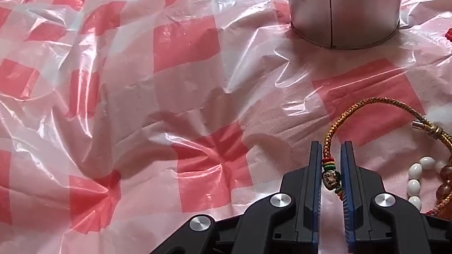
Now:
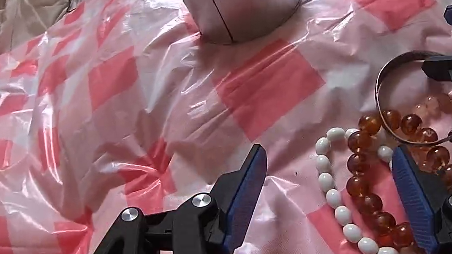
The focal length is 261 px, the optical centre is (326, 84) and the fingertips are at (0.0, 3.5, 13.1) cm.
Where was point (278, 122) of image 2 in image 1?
[377, 140]
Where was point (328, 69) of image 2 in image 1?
[430, 102]
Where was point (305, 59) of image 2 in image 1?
[411, 87]
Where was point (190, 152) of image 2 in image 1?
[278, 150]
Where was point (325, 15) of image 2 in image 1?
[428, 48]
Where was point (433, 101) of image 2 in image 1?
out of view
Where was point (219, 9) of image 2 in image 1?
[332, 11]
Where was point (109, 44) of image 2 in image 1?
[184, 5]
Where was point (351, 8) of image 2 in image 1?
out of view
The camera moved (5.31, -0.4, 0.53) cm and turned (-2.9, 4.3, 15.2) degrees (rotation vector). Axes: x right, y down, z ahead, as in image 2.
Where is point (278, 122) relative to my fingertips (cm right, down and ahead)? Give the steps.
In image 1: (377, 140)
Lens distortion: small
With the camera's turn undone = (377, 140) rotated by (2.9, -4.3, -15.2) degrees = (368, 113)
Disparity in x = 368 - 278 = 90 px
Pixels from centre = 368 - 326 = 42 px
Depth = (focal length * move right - pixels from centre * move ahead) / disparity = (261 * 5.31 - 42 * 0.53) / 90 = (1385.91 - 22.26) / 90 = 1363.65 / 90 = 15.2 cm
Right of the camera = (x - centre x) * depth / focal length = (278 - 326) * 15.2 / 261 = -2.8 cm
Down from the camera = (y - centre y) * depth / focal length = (122 - 84) * 15.2 / 261 = 2.2 cm
From the fingertips = (right, down, depth) - fingertips = (-2.8, 2.2, 15.2) - (0.0, 3.5, 13.1) = (-2.8, -1.3, 2.1) cm
Is that point where the fingertips would close? no
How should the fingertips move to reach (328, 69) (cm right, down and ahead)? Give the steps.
In image 1: (430, 102)
Lens distortion: too large to triangulate
Depth by eye ~ 15.7 cm
Right of the camera = (x - centre x) * depth / focal length = (328 - 326) * 15.7 / 261 = 0.1 cm
Down from the camera = (y - centre y) * depth / focal length = (69 - 84) * 15.7 / 261 = -0.9 cm
From the fingertips = (right, down, depth) - fingertips = (0.1, -0.9, 15.7) - (0.0, 3.5, 13.1) = (0.1, -4.4, 2.6) cm
Is that point where the fingertips would close? no
